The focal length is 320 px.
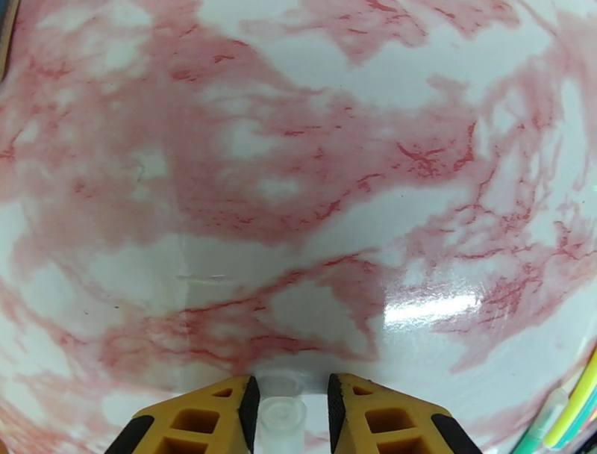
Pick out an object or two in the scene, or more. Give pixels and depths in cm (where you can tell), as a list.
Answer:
- small clear cap [282, 415]
- worktop [299, 150]: 6.9 cm

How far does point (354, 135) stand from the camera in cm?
6.8

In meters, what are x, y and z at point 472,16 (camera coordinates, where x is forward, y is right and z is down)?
(0.057, 0.048, -0.057)

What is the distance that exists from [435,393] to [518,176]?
0.263ft

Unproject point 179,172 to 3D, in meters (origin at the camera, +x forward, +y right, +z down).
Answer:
(0.069, -0.026, -0.013)

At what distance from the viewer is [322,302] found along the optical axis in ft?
0.265

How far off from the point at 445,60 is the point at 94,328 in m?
0.126

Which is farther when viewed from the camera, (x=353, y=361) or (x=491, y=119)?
(x=353, y=361)

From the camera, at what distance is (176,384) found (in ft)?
0.295

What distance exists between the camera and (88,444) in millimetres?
108

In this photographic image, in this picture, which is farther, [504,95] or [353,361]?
[353,361]

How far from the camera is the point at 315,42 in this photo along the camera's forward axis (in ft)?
0.199

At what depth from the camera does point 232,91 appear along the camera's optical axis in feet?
0.209

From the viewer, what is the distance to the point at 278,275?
78 millimetres

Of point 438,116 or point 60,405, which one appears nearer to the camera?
point 438,116

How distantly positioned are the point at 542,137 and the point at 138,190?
114 mm

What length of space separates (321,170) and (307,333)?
4.4cm

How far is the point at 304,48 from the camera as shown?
61 mm
